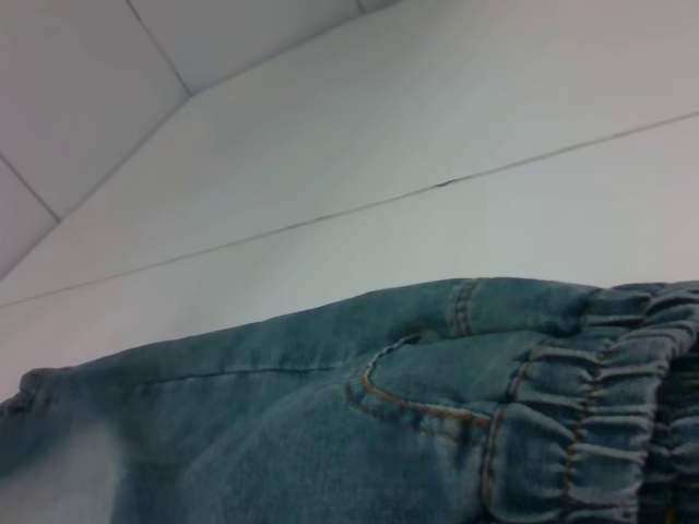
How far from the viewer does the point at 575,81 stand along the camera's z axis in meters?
0.483

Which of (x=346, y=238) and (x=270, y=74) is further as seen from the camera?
(x=270, y=74)

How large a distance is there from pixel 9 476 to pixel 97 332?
0.510 ft

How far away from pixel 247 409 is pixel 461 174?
22.1 centimetres

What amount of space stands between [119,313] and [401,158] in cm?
28.2

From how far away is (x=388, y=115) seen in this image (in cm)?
63.3

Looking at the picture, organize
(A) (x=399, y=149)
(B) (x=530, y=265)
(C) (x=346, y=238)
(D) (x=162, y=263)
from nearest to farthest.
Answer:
(B) (x=530, y=265)
(C) (x=346, y=238)
(A) (x=399, y=149)
(D) (x=162, y=263)

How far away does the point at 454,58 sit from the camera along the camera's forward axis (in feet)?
2.170

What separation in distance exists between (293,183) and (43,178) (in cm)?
51.7

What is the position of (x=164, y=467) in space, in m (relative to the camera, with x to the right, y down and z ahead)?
(-0.102, 0.109, 0.355)

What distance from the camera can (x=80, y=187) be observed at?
3.293ft

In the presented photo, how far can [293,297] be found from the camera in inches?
17.63

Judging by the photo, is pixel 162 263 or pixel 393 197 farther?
pixel 162 263

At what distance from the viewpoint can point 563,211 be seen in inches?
14.40

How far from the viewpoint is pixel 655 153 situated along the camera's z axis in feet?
1.197

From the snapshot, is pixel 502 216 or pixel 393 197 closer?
pixel 502 216

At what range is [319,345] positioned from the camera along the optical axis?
35.3cm

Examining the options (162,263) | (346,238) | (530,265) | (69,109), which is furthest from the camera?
(69,109)

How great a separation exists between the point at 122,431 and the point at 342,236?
0.640 feet

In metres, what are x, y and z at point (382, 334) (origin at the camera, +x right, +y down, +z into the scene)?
(0.013, 0.034, 0.320)

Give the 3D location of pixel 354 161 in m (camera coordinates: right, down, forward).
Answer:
(-0.002, -0.091, 0.585)

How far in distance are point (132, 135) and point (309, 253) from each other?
0.713 metres

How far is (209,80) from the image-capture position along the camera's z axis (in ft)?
3.816
